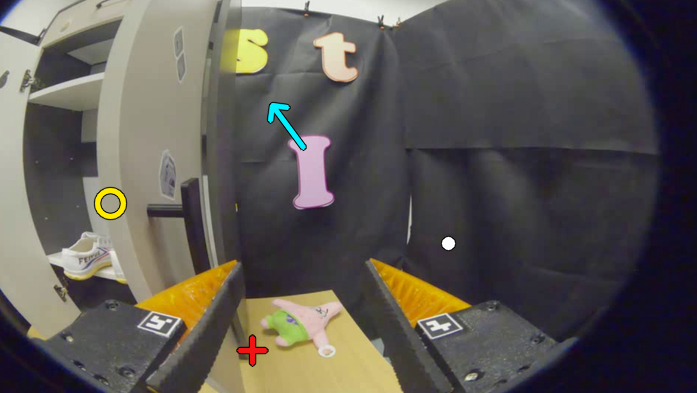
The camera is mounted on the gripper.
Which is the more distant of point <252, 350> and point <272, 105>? point <272, 105>
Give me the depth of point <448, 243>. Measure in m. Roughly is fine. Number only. 0.91
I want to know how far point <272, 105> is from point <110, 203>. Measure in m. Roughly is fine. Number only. 0.83
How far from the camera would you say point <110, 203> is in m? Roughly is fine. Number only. 0.08
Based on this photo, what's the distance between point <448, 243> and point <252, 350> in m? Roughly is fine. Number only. 0.82
